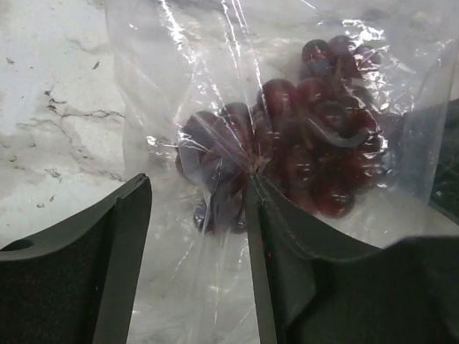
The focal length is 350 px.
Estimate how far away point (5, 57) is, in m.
0.223
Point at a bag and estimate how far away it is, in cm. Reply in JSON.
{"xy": [215, 11], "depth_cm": 24.0}
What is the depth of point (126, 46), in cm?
23.1
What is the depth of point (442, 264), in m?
0.032
